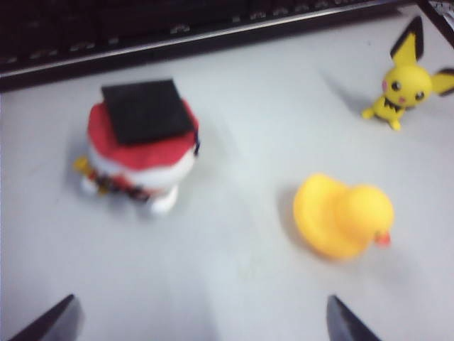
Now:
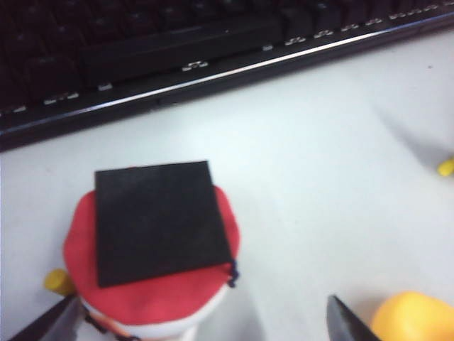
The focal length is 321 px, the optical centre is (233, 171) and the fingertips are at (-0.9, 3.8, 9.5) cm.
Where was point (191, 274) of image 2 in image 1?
[172, 142]
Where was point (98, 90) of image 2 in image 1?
[109, 43]
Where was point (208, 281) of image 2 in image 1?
[182, 146]
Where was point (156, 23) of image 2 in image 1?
out of view
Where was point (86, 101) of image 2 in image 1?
[99, 49]
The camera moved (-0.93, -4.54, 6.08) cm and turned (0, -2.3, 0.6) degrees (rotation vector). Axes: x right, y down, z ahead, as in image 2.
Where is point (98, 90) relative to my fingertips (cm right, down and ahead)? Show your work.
Match in image 1: (109, 43)
Lens distortion: small
Corrected for the turn = (109, 43) rotated by (0, 2.3, -0.6) degrees = (122, 46)
Disparity in y = 46 - 90 = -44 px
Pixels from centre = 46 - 171 = -125 px
Depth = (focal length * move down - pixels from centre * move ahead) / disparity = (321 * (-4.54) - (-125) * 6.08) / (-44) = (-1457.34 - (-760)) / (-44) = -697.34 / (-44) = 15.8 cm
Right of the camera = (x - centre x) * depth / focal length = (98 - 233) * 15.8 / 321 = -6.6 cm
Down from the camera = (y - centre y) * depth / focal length = (90 - 171) * 15.8 / 321 = -4.0 cm
Offset = (right, down, depth) - fingertips = (-6.6, -4.0, 15.8) - (-0.9, 3.8, 9.5) = (-5.7, -7.8, 6.3) cm
Would closing now pinch that exact spot? no
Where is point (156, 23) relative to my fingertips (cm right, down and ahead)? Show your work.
Match in image 1: out of view, so can't triangulate
Depth ≈ 17.7 cm
Right of the camera = (x - centre x) * depth / focal length = (156 - 233) * 17.7 / 321 = -4.2 cm
Down from the camera = (y - centre y) * depth / focal length = (23 - 171) * 17.7 / 321 = -8.2 cm
Offset = (right, down, depth) - fingertips = (-4.2, -8.2, 17.7) - (-0.9, 3.8, 9.5) = (-3.3, -12.0, 8.2) cm
Would closing now pinch that exact spot? no
